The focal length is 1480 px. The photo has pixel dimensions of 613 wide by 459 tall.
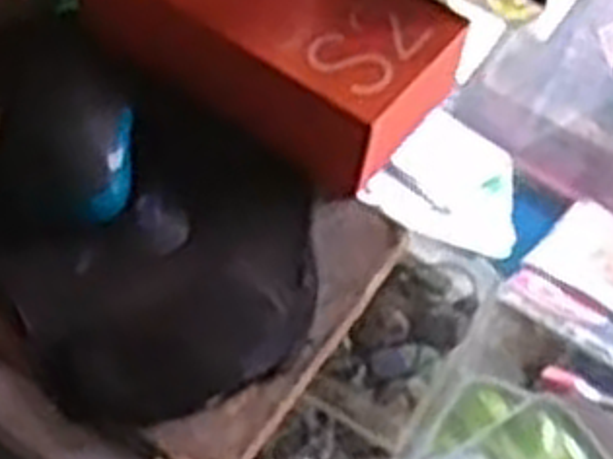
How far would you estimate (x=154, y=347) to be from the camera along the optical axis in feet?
2.108

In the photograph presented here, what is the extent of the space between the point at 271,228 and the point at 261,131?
0.047m

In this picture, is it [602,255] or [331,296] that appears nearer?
[331,296]

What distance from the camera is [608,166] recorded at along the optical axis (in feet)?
3.881

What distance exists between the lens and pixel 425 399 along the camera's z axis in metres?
0.787

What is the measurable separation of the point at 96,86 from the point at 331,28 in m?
0.116

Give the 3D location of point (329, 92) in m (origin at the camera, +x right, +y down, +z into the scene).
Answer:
(0.010, -0.062, 0.665)

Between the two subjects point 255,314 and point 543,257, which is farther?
point 543,257

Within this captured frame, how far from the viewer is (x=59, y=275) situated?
0.670 meters

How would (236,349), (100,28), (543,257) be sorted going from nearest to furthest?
(236,349) → (100,28) → (543,257)

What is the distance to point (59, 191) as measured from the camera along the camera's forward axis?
68.8 centimetres

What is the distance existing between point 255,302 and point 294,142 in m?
0.081

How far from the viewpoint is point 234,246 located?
0.688 metres

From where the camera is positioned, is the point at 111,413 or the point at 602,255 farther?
the point at 602,255

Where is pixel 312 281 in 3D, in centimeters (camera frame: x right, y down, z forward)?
(0.3, 2.3, 67.3)

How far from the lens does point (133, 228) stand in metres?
0.686

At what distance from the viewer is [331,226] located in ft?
2.257

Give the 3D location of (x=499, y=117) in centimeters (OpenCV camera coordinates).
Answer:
(15.2, -8.8, 117.1)

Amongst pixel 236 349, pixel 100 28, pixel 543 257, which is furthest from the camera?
pixel 543 257

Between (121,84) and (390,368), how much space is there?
0.211 m

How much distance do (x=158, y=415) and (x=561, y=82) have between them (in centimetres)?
63.2

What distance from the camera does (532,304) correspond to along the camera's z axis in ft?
3.319

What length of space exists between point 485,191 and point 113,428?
502 millimetres
